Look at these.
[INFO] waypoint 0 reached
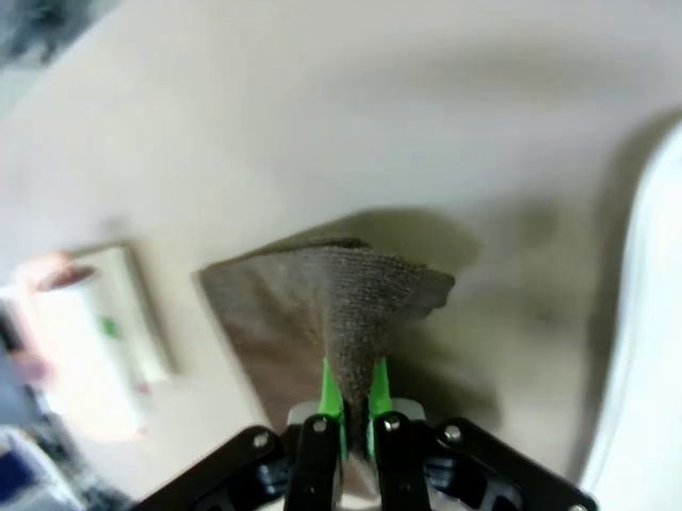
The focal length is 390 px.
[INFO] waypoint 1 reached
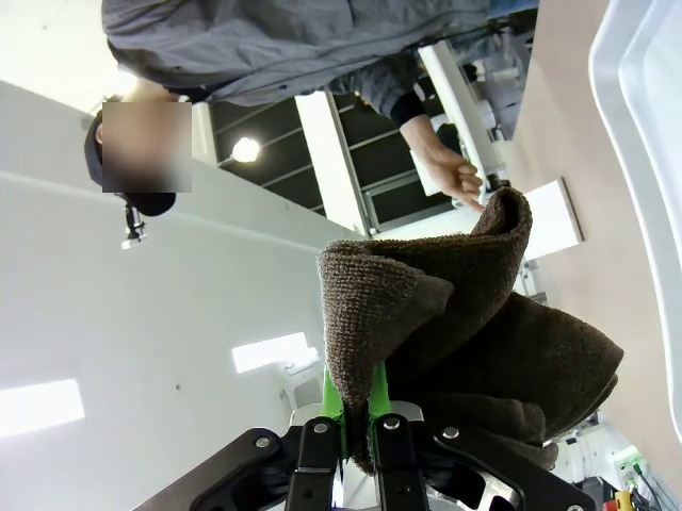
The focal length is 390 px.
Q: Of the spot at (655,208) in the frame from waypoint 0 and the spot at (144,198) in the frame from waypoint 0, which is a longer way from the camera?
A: The spot at (144,198) in the frame from waypoint 0.
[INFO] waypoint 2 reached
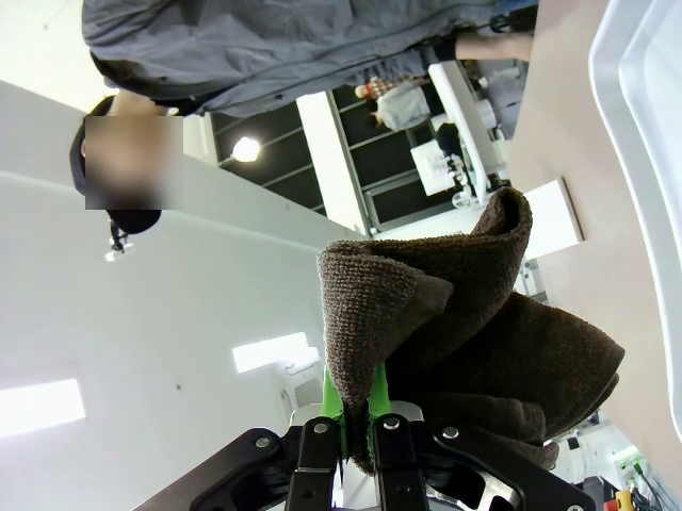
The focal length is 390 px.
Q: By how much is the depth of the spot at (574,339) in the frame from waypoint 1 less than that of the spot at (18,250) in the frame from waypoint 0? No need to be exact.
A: 230 mm.
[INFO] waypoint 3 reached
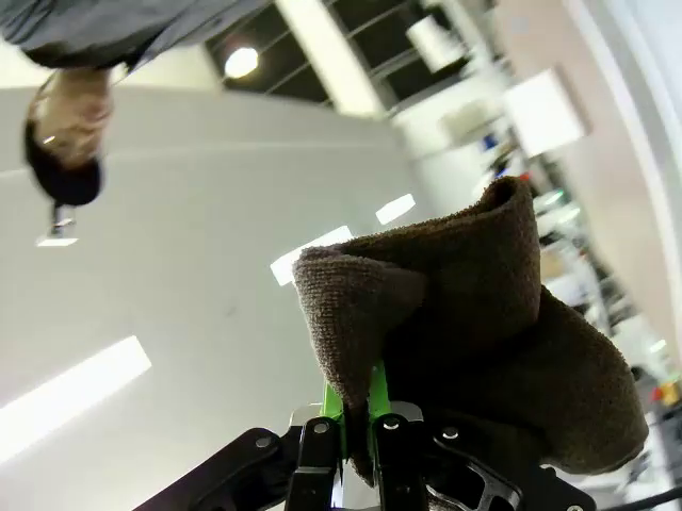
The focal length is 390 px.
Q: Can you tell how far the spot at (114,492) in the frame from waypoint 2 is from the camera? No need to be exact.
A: 1352 mm.
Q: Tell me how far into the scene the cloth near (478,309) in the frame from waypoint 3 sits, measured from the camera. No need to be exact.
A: 136 mm.
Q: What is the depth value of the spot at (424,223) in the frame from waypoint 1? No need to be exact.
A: 6444 mm.
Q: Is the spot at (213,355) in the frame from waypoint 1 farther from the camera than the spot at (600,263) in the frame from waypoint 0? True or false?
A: True.
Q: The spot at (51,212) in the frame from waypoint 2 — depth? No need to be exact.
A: 1497 mm.
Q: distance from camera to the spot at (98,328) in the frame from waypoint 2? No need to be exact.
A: 1607 mm.
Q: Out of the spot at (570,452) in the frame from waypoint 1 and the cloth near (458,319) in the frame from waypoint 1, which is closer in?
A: The cloth near (458,319) in the frame from waypoint 1.
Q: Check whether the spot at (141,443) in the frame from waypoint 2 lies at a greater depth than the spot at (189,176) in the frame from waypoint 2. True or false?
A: False.
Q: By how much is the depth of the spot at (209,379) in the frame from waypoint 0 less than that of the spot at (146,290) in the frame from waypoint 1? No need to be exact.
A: 1708 mm.
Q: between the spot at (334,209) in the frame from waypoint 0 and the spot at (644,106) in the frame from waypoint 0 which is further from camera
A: The spot at (334,209) in the frame from waypoint 0.
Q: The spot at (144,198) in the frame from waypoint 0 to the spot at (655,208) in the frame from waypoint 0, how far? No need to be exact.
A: 274 mm.
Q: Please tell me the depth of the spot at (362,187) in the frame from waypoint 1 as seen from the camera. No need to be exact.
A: 6692 mm.
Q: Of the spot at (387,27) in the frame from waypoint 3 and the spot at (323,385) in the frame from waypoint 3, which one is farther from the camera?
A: The spot at (387,27) in the frame from waypoint 3.
